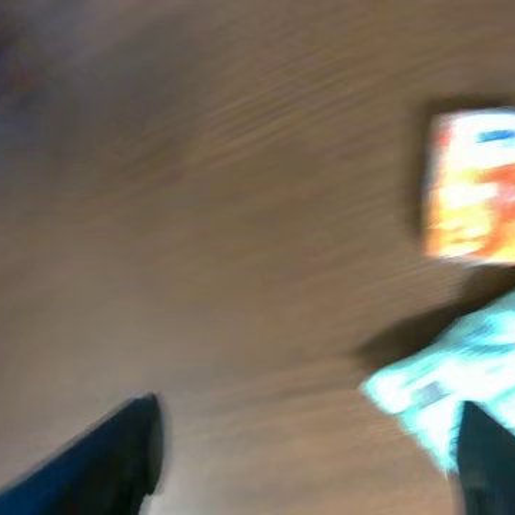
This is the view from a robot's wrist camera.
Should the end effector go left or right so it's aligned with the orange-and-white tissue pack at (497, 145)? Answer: Right.
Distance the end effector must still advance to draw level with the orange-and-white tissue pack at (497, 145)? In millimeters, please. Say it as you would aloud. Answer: One hundred sixty-five millimetres.
